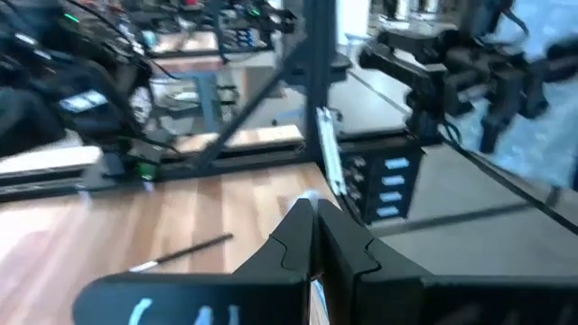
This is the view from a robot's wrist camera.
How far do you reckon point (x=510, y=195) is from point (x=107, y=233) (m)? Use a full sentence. Between point (x=510, y=195) and point (x=107, y=233), the distance is 2.09 m.
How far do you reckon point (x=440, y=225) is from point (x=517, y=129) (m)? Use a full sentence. Between point (x=440, y=225) and point (x=517, y=129), the distance is 0.94 m.
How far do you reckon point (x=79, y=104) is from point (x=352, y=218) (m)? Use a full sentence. Between point (x=79, y=104) and point (x=352, y=218), the distance is 0.37 m.
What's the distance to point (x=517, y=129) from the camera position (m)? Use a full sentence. The distance between the lens and point (x=517, y=129) is 1.90 m.
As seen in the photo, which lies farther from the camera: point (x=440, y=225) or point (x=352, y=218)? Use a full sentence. From the camera's viewpoint, the farther of point (x=440, y=225) and point (x=352, y=218) is point (x=440, y=225).
